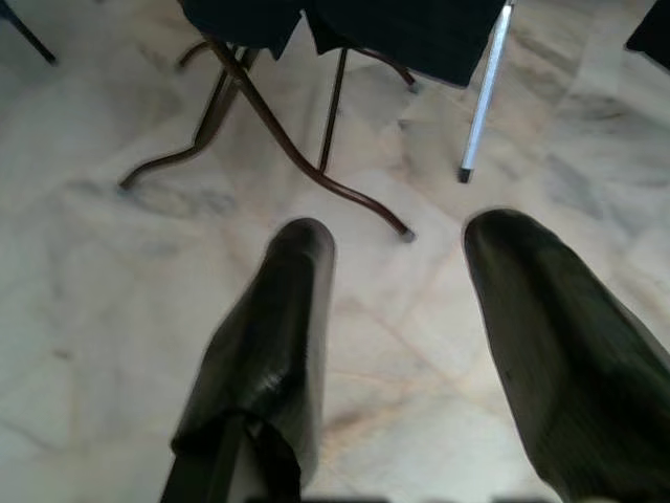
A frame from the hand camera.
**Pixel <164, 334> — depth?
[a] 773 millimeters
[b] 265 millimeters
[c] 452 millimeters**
[a] 773 millimeters

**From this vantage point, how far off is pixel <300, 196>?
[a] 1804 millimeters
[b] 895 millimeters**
[b] 895 millimeters

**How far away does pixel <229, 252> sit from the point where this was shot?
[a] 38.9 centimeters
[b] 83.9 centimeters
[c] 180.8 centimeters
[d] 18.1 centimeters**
[b] 83.9 centimeters

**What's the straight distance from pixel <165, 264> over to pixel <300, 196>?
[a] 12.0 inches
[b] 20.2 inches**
[a] 12.0 inches

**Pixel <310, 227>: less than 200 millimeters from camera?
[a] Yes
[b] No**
[a] Yes

